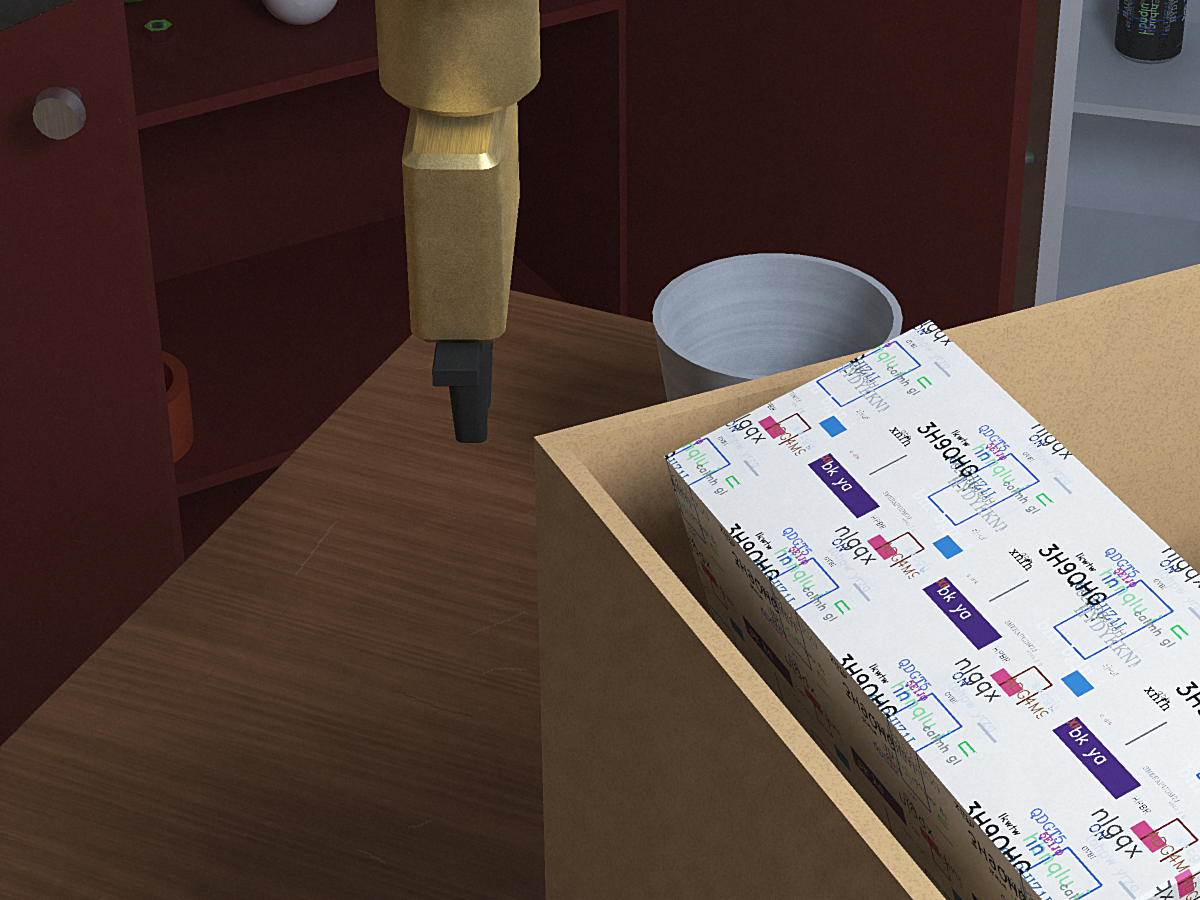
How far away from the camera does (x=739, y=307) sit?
1033 mm

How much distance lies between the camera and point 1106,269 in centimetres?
237.7

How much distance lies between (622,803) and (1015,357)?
153 millimetres

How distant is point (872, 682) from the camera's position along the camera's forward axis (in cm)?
58.6

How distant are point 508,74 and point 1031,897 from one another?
0.331 meters

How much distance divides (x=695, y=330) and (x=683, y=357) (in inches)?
2.21

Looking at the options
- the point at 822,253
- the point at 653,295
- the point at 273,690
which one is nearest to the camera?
the point at 273,690

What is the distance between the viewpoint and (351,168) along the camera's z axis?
2217 mm

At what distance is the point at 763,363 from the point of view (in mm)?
1044

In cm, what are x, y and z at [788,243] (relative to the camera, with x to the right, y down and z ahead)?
(12.5, -13.7, 190.1)

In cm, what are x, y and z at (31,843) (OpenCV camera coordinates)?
(-17.7, 12.2, 89.3)

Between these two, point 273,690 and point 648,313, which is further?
point 648,313

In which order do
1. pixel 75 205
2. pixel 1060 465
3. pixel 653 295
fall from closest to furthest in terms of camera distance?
pixel 1060 465
pixel 75 205
pixel 653 295

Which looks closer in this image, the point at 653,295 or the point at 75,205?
the point at 75,205

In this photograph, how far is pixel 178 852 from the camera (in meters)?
0.889

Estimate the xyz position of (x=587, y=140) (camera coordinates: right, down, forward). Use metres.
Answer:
(-0.009, -0.220, 2.041)

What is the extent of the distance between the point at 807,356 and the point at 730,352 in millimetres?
28

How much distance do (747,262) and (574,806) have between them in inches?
13.73

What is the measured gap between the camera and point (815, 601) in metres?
0.607

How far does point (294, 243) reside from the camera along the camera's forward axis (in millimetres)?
2224

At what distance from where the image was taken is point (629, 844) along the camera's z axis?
689 millimetres

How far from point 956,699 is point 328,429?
54.4 centimetres
